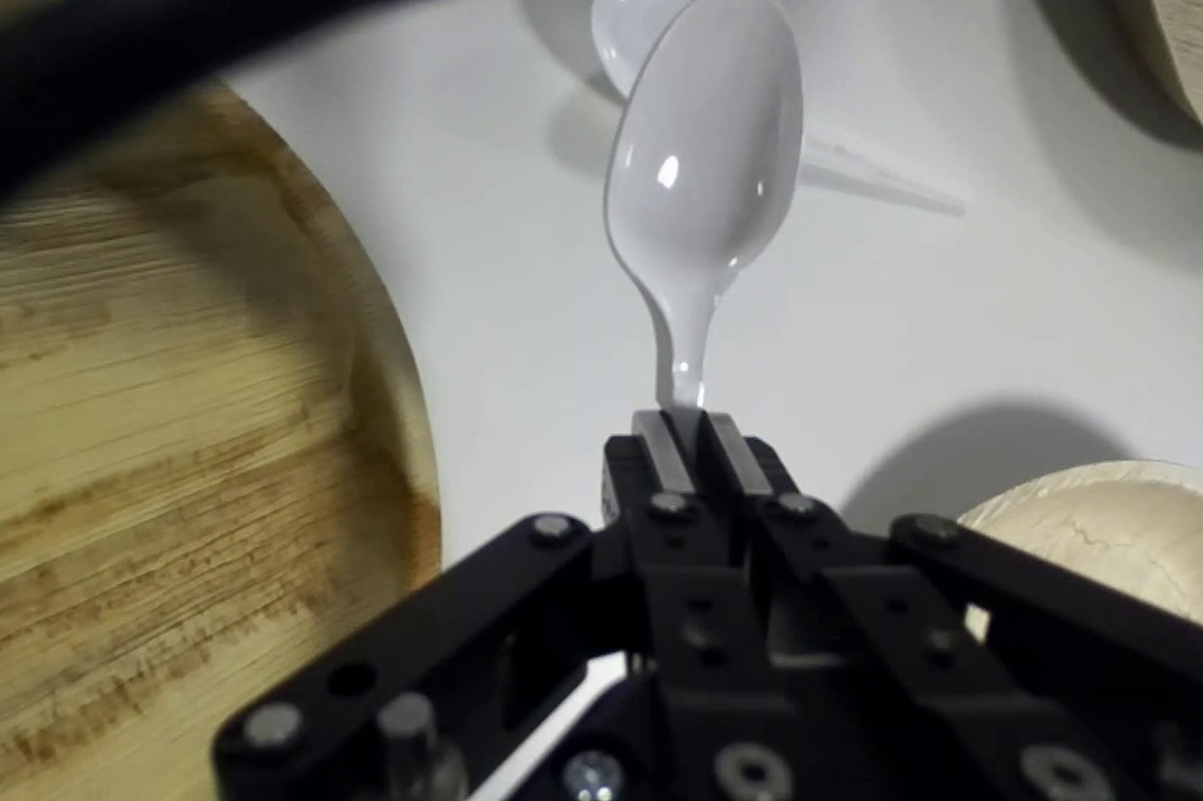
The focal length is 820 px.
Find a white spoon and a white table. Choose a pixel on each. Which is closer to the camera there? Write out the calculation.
White spoon: at (709, 130), depth ~ 16.4 cm
White table: at (536, 335), depth ~ 23.3 cm
Depths: 16.4 < 23.3
Answer: white spoon
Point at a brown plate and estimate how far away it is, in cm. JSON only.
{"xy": [391, 417], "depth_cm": 19.1}
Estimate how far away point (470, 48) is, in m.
0.225
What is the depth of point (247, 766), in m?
0.078
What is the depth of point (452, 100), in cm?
22.3
